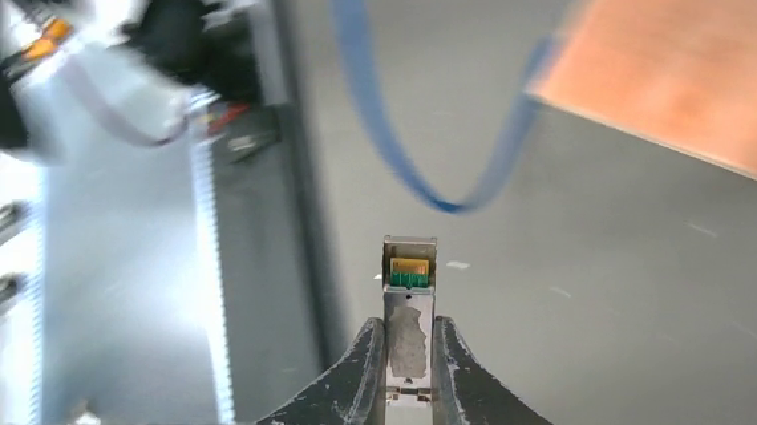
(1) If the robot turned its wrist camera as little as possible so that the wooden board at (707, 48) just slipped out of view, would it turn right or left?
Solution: left
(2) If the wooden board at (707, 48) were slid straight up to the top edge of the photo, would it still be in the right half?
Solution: yes
